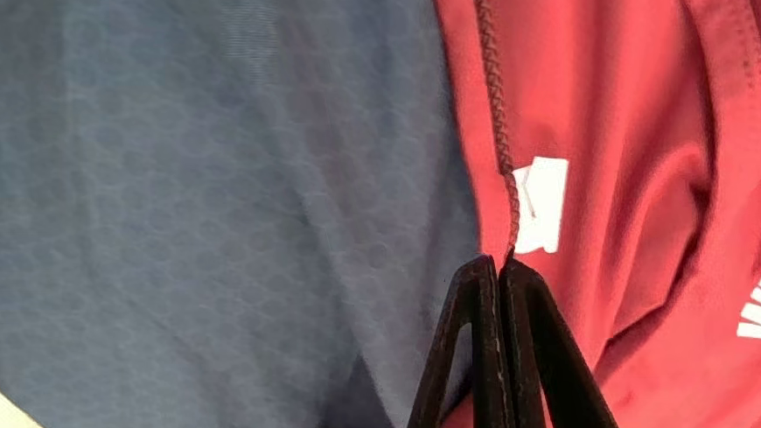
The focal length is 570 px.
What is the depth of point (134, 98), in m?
0.13
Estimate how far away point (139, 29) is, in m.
0.12
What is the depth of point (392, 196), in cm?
14.6
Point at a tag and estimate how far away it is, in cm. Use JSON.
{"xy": [540, 178], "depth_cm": 15.1}
